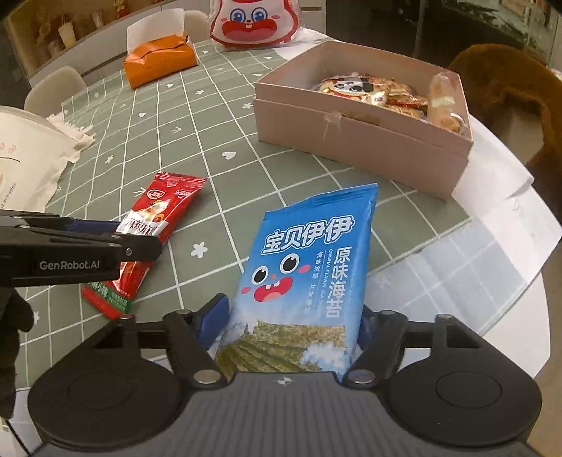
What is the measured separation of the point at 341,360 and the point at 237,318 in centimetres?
5.9

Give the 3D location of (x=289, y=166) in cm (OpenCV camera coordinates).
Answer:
(0.4, -6.6, 23.4)

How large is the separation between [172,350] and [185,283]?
118mm

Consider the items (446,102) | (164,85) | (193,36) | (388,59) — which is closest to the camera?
(446,102)

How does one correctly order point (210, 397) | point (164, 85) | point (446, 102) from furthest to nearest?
point (164, 85) > point (446, 102) > point (210, 397)

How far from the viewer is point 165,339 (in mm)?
80

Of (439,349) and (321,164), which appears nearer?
(439,349)

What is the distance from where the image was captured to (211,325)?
4.27 inches

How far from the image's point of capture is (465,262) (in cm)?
17.0

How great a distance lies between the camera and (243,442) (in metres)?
0.04

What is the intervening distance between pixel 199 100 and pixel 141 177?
6.50 inches

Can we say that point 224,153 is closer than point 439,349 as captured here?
No

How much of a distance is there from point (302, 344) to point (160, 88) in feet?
1.62

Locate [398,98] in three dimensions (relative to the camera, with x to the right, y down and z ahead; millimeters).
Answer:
(121, -147, 230)

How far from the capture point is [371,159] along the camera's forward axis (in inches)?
8.32

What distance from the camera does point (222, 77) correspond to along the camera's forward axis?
15.11 inches

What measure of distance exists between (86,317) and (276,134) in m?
0.24

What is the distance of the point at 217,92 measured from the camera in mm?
345

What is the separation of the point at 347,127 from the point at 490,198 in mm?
164

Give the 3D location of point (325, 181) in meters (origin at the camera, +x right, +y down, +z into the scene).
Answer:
(0.035, -0.049, 0.220)

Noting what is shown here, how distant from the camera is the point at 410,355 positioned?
130 millimetres

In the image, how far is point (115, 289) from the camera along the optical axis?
163mm

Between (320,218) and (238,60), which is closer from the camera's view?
(320,218)
